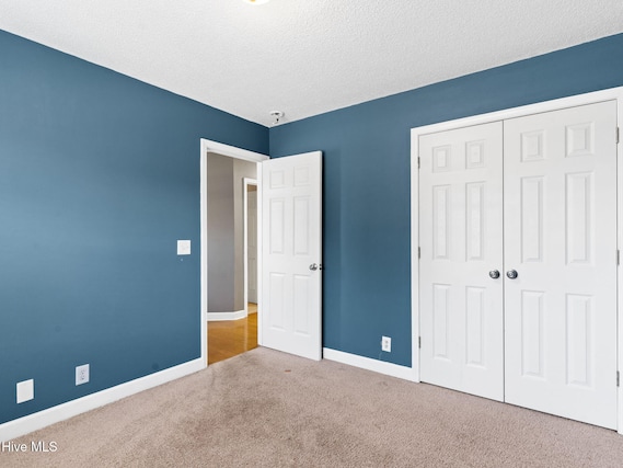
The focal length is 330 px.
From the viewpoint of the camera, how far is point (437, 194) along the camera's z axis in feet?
9.01

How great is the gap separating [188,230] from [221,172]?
7.27 ft

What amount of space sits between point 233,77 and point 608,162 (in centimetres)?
267

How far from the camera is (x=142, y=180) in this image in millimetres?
2697

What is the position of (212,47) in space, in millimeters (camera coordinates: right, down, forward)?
(-659, -1246, 2209)

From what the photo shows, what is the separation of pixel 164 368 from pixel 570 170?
3429 mm

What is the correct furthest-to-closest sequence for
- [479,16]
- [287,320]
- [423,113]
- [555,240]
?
[287,320] > [423,113] > [555,240] > [479,16]

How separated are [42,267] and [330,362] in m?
2.48

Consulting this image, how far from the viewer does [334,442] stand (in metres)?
2.00

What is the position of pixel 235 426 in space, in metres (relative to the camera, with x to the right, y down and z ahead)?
(-0.49, 1.25, 2.15)

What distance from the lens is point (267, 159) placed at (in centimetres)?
381

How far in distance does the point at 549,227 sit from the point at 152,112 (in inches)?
125

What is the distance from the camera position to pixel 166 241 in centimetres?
285

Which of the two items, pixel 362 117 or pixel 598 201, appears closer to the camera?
pixel 598 201

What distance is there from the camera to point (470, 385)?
261cm

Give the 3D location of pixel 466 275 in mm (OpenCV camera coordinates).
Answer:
(1225, 327, 2624)

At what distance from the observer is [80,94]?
2334 millimetres

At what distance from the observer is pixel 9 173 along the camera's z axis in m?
2.02

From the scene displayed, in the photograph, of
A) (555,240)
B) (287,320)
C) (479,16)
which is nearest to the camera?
(479,16)

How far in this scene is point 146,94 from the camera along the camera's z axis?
2.72 meters

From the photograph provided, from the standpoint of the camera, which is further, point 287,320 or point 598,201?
point 287,320

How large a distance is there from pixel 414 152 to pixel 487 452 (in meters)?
2.16

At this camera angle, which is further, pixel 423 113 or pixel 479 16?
pixel 423 113
